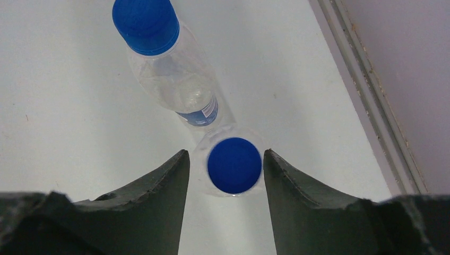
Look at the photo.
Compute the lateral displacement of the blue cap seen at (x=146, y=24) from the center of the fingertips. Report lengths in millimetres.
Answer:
left: 39 millimetres
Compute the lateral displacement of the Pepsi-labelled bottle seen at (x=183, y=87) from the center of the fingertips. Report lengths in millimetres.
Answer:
left: 30 millimetres
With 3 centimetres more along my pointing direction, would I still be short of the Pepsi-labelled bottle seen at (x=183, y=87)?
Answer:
yes
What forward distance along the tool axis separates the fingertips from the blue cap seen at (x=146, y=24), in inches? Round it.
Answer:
1 inch
